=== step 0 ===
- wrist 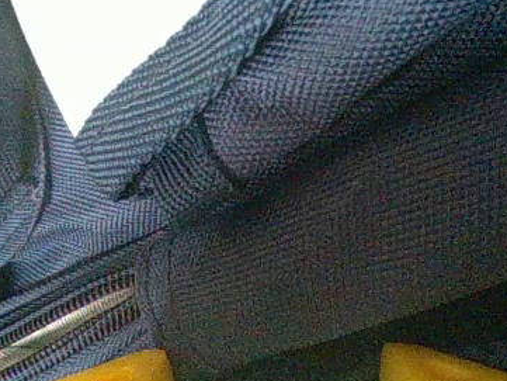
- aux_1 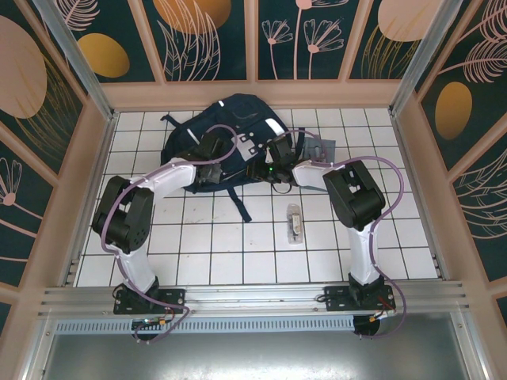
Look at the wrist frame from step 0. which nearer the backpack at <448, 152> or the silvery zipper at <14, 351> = backpack
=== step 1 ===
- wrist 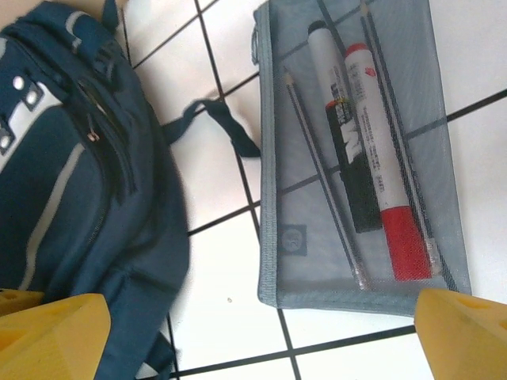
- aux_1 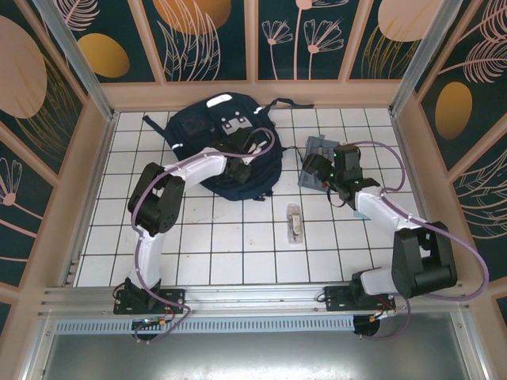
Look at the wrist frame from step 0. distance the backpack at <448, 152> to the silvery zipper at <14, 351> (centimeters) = 9
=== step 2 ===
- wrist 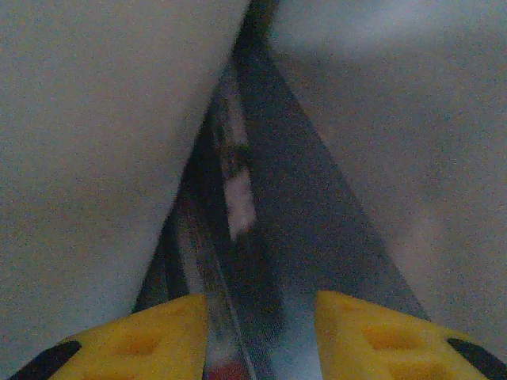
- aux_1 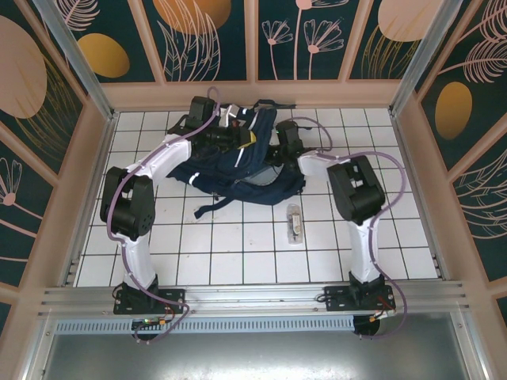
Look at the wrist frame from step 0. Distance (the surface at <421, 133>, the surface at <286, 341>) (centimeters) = 4
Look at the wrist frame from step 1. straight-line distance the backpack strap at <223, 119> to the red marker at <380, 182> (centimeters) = 13
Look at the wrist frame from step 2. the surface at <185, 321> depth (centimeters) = 7
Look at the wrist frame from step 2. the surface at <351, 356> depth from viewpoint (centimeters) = 6
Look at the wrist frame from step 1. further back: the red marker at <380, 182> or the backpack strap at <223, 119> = backpack strap
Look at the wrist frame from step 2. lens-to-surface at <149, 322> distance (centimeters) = 7
